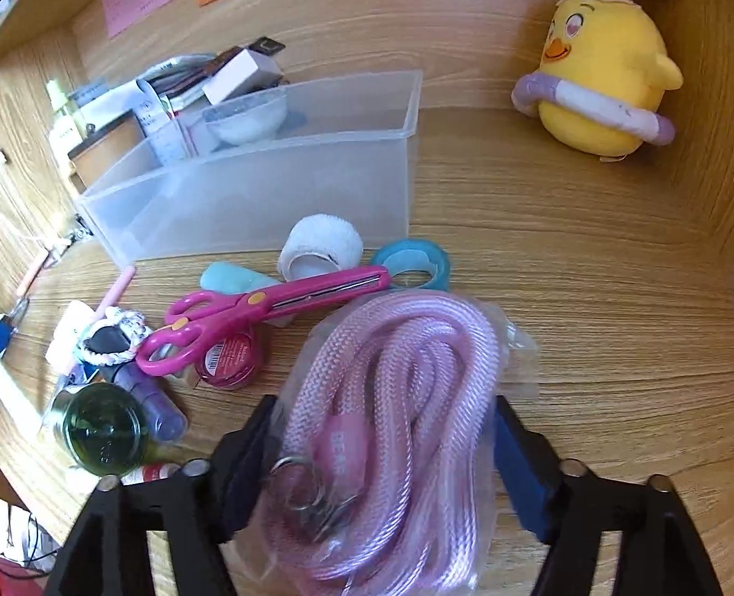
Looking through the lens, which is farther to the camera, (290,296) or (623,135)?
(623,135)

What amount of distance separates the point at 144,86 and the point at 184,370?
0.31m

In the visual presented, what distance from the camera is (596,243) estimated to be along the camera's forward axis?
171mm

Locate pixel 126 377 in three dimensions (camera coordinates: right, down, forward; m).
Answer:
(-0.118, 0.036, 0.127)

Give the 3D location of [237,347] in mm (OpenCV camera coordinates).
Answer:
(-59, 22, 142)

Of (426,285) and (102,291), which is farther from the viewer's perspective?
(102,291)

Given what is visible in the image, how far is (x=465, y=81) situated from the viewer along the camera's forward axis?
32.4cm

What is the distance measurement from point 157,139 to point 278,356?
0.27 meters

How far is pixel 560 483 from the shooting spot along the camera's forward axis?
0.199 ft

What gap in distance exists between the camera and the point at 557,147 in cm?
26.2

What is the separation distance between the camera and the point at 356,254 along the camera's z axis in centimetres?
15.9

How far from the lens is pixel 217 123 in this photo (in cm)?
29.0

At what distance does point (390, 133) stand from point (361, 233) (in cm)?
6.4

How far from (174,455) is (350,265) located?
12.4 cm

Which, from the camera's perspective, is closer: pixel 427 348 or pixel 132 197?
pixel 427 348

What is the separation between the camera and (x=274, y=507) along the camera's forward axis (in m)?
0.09

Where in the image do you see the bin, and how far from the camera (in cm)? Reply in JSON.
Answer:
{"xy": [259, 187], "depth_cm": 16.4}

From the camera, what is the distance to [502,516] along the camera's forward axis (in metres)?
0.09
